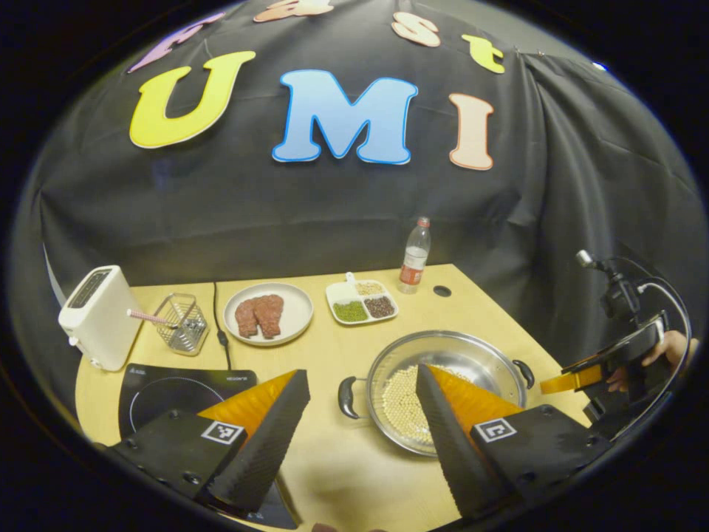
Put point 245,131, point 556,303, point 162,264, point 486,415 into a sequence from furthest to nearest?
point 556,303
point 162,264
point 245,131
point 486,415

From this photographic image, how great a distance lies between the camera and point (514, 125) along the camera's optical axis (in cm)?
60.1

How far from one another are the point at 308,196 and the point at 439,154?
425 millimetres

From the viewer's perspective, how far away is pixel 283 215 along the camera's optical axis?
605 mm

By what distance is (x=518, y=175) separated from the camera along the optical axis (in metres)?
0.709

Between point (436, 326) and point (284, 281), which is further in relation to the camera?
point (284, 281)

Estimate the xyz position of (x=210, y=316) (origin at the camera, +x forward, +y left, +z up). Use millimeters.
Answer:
(503, 364, -143)

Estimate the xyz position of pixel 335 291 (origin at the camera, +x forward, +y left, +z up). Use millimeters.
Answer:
(623, 50, -77)

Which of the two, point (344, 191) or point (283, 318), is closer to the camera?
point (283, 318)

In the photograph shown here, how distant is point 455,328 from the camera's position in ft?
1.772

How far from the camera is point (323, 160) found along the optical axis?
0.552 meters

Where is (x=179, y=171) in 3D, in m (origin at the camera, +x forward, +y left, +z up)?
(0.433, 0.446, 0.275)

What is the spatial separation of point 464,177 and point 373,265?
0.467 meters

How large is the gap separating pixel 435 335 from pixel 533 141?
945 mm

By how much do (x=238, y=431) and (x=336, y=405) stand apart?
13.55 inches

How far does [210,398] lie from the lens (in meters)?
0.264

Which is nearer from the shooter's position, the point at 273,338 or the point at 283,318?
the point at 273,338

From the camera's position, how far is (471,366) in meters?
0.393

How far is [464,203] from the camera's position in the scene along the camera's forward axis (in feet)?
2.400

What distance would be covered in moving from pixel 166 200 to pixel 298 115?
42.5cm

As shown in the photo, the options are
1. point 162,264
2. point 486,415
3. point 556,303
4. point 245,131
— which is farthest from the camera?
point 556,303

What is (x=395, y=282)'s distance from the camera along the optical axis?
716 millimetres

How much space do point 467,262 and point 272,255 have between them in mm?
723
